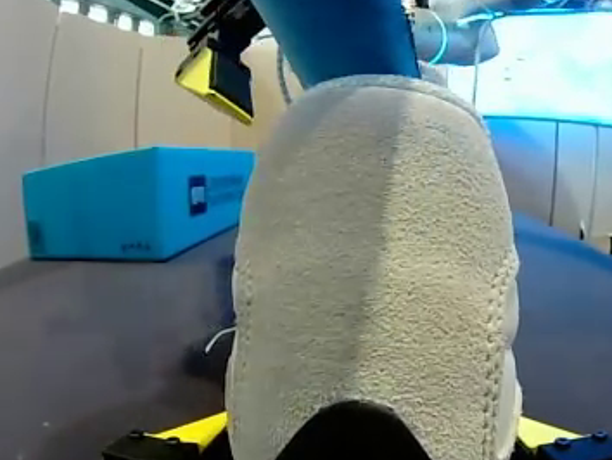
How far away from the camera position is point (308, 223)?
0.085 m

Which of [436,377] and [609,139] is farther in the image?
[609,139]

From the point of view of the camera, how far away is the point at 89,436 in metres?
0.130

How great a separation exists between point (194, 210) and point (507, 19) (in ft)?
6.425

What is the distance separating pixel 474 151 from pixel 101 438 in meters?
0.186

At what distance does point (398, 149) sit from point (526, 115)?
1.925 meters

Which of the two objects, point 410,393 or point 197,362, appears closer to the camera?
point 410,393

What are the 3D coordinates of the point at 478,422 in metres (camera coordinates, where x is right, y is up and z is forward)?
(0.037, -0.043, 0.066)

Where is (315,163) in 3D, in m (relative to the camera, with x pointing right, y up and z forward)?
(0.002, 0.016, 0.089)

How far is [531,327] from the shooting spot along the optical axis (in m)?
0.225

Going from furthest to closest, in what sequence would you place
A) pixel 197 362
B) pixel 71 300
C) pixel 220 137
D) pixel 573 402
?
pixel 220 137 → pixel 71 300 → pixel 197 362 → pixel 573 402

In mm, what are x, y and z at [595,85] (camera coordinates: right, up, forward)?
(1351, 779, 1273)

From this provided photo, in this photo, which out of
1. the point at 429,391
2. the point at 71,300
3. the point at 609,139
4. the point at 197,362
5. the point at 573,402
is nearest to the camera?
the point at 429,391

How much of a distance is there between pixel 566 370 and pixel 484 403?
0.501ft

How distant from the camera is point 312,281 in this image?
81 mm

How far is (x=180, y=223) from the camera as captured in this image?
0.474 m

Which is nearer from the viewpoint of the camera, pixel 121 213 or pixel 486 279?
pixel 486 279

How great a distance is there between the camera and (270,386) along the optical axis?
3.08 inches

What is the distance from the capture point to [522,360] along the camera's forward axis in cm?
18.1

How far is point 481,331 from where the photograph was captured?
73 mm

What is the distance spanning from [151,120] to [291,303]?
2.623m

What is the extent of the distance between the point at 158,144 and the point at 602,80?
2699 millimetres

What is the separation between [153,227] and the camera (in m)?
0.429
